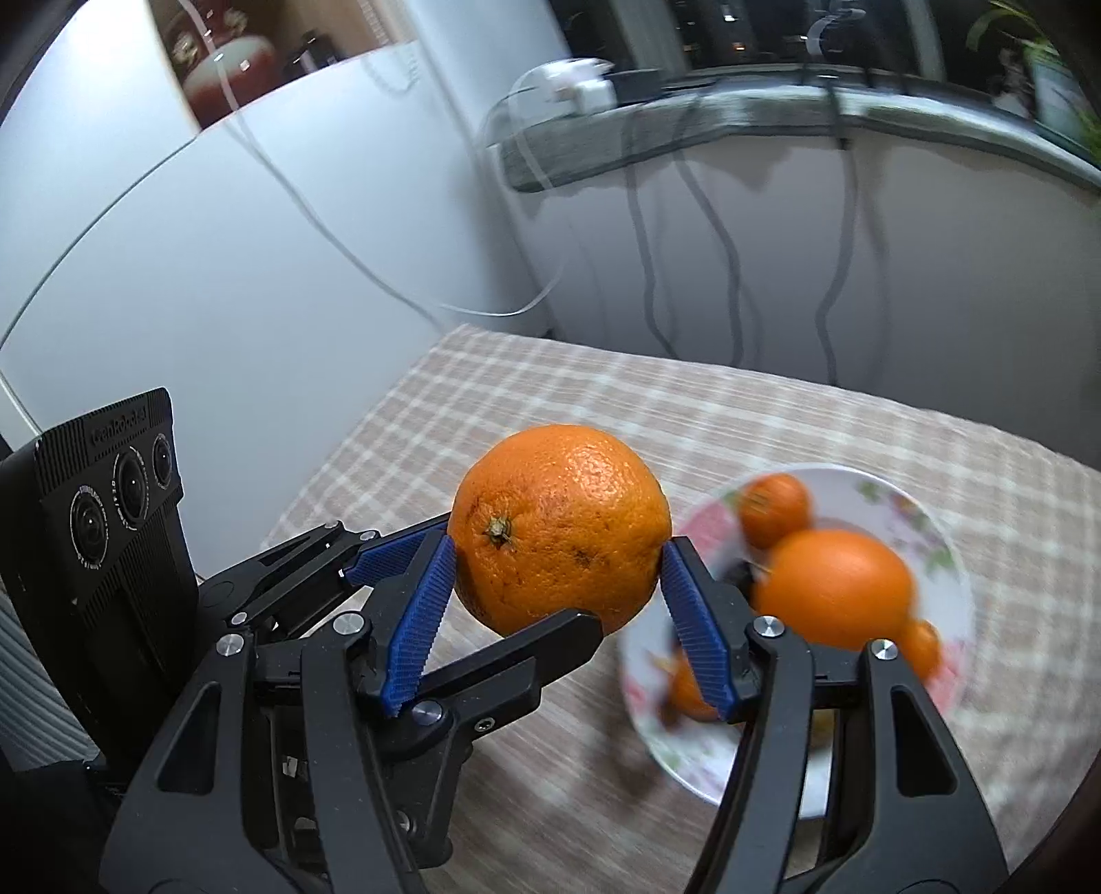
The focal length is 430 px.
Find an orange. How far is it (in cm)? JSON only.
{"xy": [559, 520], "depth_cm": 10.8}
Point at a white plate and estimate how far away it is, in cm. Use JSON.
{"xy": [693, 752], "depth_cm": 13.5}
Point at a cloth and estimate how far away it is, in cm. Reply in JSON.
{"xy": [568, 771], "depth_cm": 16.3}
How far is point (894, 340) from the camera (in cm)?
34.3
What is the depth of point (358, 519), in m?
0.349
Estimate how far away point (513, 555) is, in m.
0.108
